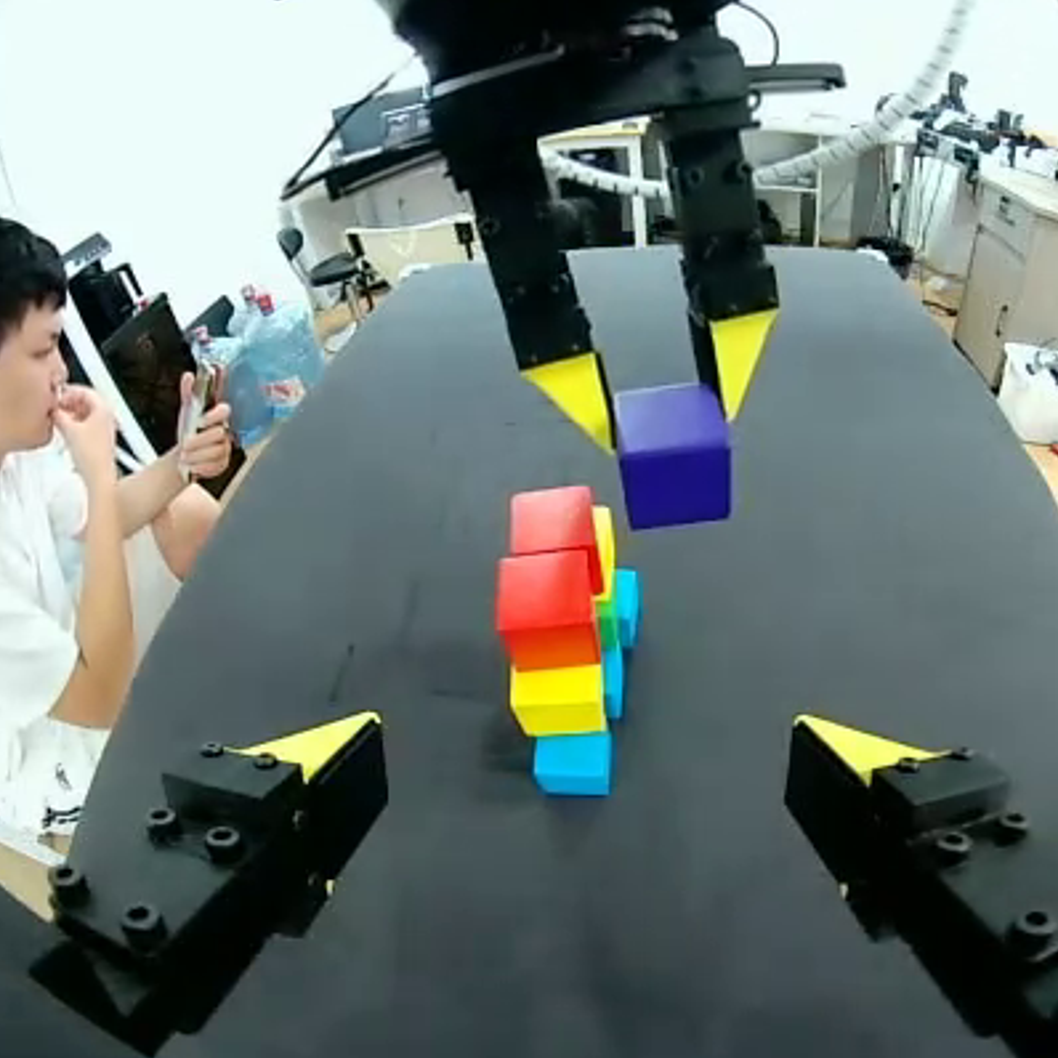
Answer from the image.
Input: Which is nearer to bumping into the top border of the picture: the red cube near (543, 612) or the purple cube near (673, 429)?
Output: the purple cube
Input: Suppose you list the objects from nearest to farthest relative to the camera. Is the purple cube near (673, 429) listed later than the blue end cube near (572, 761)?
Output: no
